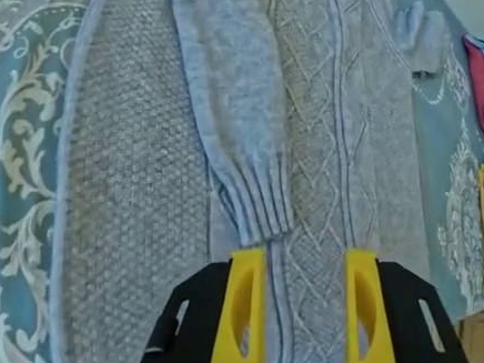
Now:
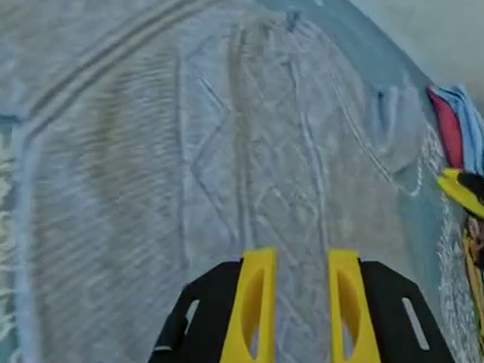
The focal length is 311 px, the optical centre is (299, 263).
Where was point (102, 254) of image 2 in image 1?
[153, 5]
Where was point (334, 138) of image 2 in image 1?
[357, 15]
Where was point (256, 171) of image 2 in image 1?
[284, 5]
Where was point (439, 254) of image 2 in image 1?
[451, 166]
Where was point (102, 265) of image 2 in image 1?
[150, 11]
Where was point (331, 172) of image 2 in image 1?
[350, 36]
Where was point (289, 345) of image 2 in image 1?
[287, 130]
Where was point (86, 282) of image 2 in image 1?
[134, 16]
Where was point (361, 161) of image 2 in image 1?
[380, 44]
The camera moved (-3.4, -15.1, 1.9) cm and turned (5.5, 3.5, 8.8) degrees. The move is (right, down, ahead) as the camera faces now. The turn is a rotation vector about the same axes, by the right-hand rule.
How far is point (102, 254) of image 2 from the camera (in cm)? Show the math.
In image 1: (153, 5)
Lens distortion: too large to triangulate
Depth by eye ≈ 15.9 cm
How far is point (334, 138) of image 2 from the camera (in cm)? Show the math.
In image 1: (357, 15)
Lens distortion: too large to triangulate
Depth by eye ≈ 34.4 cm
